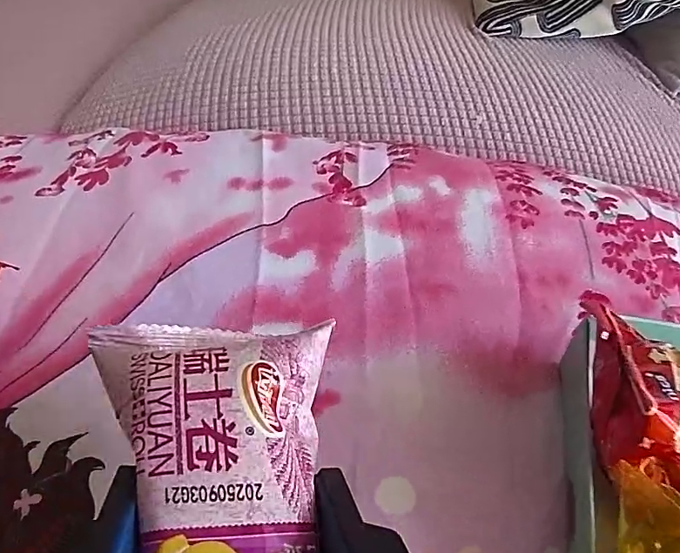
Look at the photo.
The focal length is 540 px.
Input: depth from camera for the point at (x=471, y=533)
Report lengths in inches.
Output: Looks like 6.2 in.
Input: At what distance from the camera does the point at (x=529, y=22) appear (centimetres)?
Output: That's 38.7 cm.
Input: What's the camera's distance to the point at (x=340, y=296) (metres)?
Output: Depth: 0.223 m.
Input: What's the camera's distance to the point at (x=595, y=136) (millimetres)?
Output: I'd say 331 mm.
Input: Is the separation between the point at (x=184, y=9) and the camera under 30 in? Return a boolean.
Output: True
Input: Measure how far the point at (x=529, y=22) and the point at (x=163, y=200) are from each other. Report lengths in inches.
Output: That's roughly 12.9 in.
